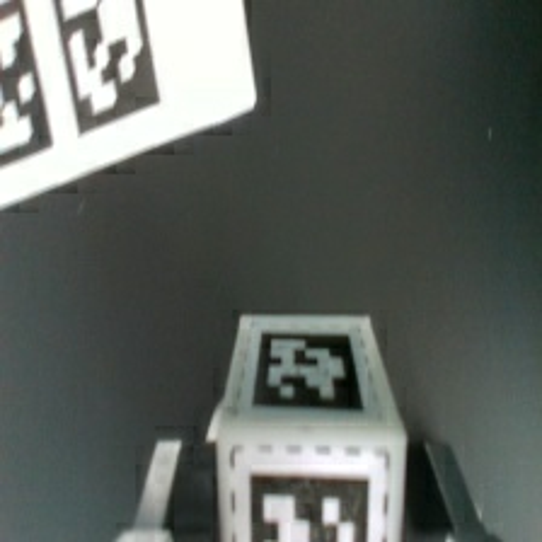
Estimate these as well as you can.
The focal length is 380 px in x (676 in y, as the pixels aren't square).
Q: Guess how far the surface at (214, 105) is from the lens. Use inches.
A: 8.1 in
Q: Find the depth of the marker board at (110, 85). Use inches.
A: 8.0 in
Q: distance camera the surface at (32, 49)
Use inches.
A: 7.8 in
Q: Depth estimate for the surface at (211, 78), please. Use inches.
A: 8.0 in
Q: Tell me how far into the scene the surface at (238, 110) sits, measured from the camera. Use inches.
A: 8.1 in
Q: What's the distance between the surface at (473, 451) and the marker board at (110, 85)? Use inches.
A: 9.4 in
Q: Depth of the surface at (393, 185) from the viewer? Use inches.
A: 8.3 in
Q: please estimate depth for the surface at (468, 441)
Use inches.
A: 9.1 in
